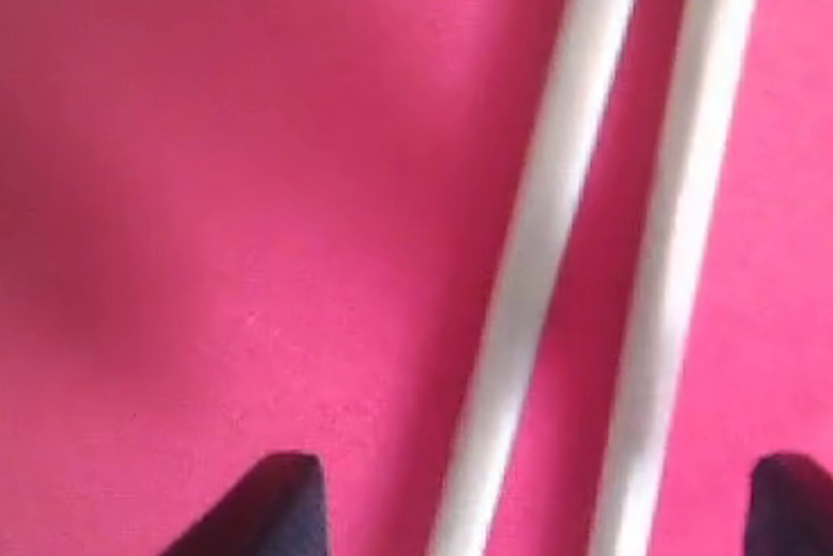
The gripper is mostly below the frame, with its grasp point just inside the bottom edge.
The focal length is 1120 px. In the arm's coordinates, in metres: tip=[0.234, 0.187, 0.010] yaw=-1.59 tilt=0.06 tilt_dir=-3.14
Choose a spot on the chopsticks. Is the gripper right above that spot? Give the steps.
Chopsticks: at (684, 175)
Going straight down, the gripper lands at: (542, 442)
Error right in the image ~ 0.014 m
Error up in the image ~ 0.034 m
Image right, in the arm's axes = (cos(yaw), sin(yaw)) = (cos(-1.59), sin(-1.59)) = (-0.019, -1.000)
Image up, in the arm's axes = (-sin(yaw), cos(yaw)) = (1.000, -0.019)
Move = error right * image right + error up * image up = 0.014 * (-0.019, -1.000) + 0.034 * (1.000, -0.019) = (0.034, -0.015) m
New position = tip + move = (0.234, 0.187) + (0.034, -0.015) = (0.268, 0.172) m
Distance to move = sqrt(0.034**2 + (-0.015)**2) = 0.037 m
Lined up (within 0.02 m)? 0.037 >= 0.02, so no
